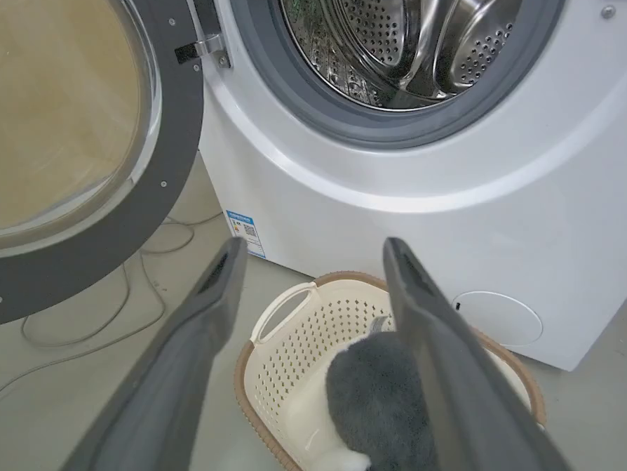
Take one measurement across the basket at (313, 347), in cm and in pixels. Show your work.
True size: about 23.4 cm
Opposite edges: (269, 449), (347, 272)
Size in the image = sqrt((347 - 269)^2 + (449 - 272)^2) = 193 px
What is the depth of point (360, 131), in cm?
42.2
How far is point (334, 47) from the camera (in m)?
0.711
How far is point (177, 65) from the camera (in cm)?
41.1
